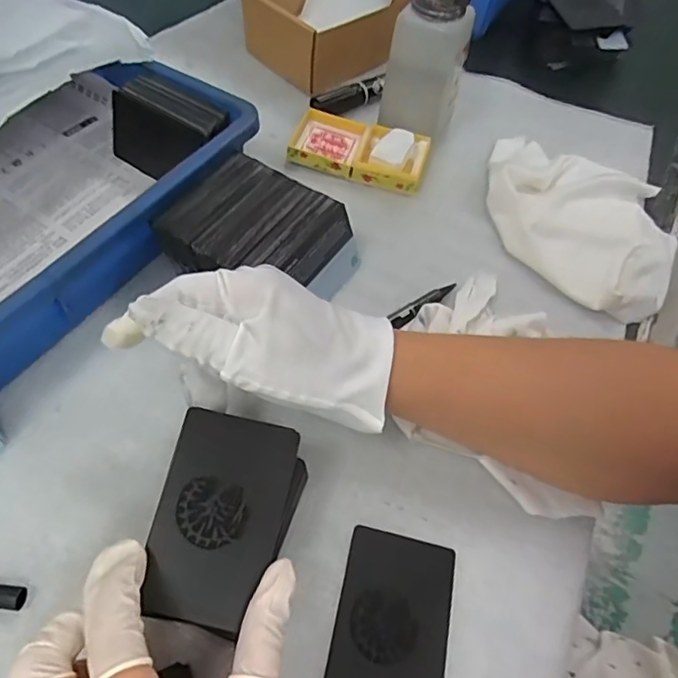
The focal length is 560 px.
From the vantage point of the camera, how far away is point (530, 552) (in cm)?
30.0

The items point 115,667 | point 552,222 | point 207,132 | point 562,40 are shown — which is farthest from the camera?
point 562,40

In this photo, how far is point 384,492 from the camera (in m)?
0.313

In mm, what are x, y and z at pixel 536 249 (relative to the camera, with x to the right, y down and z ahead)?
(141, -65, 399)

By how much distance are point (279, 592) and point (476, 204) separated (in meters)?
0.313

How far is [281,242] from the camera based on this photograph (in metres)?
0.337

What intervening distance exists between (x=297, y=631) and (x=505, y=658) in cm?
9.9

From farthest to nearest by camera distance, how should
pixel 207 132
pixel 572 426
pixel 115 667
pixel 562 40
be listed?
pixel 562 40
pixel 207 132
pixel 572 426
pixel 115 667

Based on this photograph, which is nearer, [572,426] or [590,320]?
[572,426]

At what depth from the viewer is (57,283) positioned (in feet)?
1.021

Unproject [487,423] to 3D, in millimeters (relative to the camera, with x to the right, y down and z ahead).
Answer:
(75, 41, 286)

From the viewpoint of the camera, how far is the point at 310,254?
13.55 inches

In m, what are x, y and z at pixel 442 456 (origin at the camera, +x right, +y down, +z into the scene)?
(0.058, 0.065, 0.322)

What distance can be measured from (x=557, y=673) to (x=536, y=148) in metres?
0.373

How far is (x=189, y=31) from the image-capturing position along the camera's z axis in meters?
0.518

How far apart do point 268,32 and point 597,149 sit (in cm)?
30.2

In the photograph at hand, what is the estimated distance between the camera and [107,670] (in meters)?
0.197

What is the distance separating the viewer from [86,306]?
34.2cm

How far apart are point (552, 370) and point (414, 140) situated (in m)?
0.235

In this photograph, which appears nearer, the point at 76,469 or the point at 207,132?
the point at 76,469

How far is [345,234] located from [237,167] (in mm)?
86

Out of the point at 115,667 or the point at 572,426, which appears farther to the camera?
the point at 572,426

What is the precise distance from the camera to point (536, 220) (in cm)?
40.9
